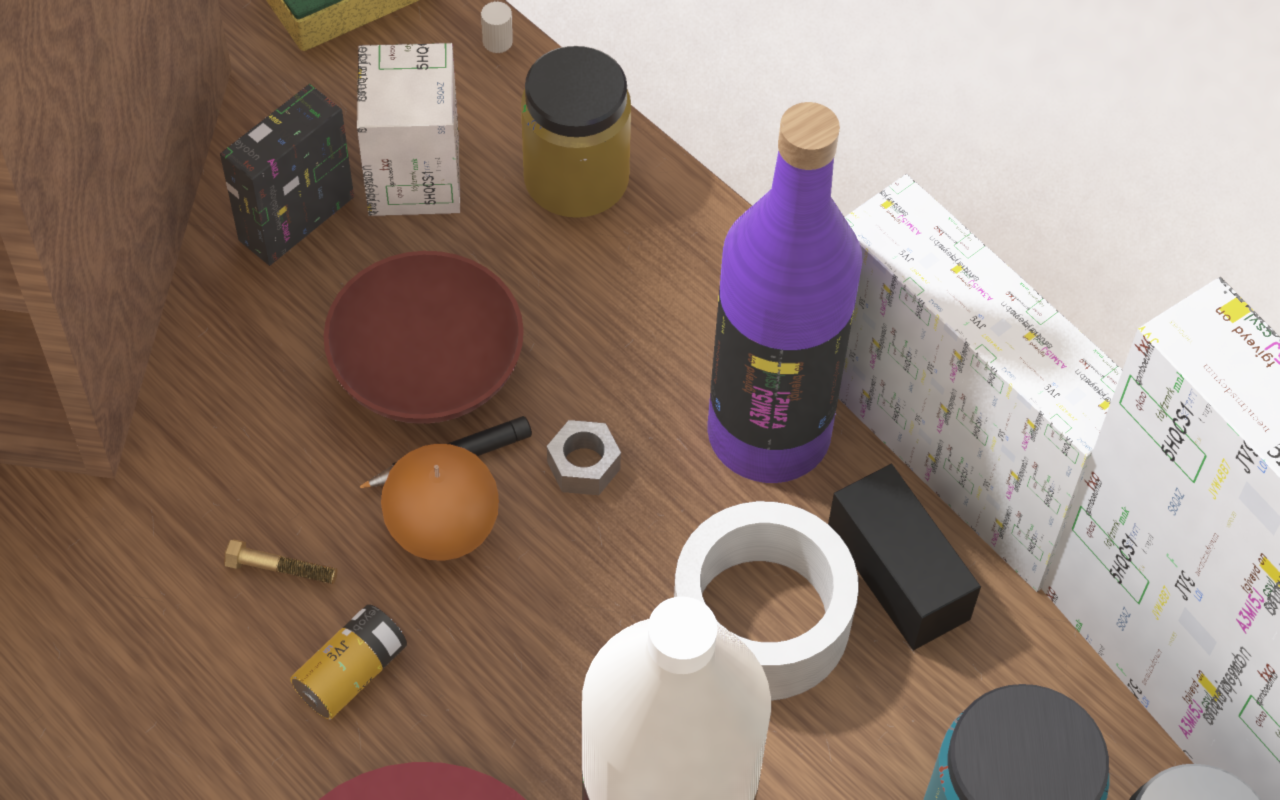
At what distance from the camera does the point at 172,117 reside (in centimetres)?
145.2

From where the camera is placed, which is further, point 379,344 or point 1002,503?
point 379,344

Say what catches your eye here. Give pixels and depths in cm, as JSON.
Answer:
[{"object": "bottle", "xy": [674, 711], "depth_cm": 105.9}]

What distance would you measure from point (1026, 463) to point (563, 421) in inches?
11.59

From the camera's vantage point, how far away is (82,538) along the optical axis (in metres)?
1.403

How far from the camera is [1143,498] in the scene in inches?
48.71

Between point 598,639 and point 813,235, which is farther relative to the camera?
point 598,639

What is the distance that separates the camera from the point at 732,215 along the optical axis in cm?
153.4

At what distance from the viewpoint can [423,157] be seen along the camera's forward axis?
1.477 meters

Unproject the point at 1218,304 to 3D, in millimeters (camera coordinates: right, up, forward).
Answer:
(283, 47, 1163)

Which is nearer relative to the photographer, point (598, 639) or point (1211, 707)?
point (1211, 707)

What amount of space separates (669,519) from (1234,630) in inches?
13.79

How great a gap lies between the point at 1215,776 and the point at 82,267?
26.12 inches

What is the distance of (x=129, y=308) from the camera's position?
1.410 metres

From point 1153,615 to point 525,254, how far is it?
1.529ft

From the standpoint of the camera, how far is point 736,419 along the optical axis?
4.543ft

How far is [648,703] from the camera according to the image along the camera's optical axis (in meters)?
1.062

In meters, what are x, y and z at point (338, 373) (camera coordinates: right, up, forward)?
(-0.181, 0.016, 1.424)
